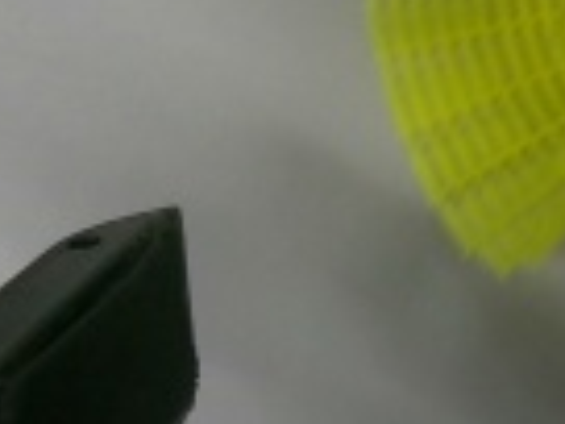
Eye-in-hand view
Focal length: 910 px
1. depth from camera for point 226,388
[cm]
14.5
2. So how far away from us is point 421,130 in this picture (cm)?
14.0
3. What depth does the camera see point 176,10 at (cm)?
14.9
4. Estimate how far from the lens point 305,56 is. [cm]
14.6
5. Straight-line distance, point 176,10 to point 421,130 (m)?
0.043
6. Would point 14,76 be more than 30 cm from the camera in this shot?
no
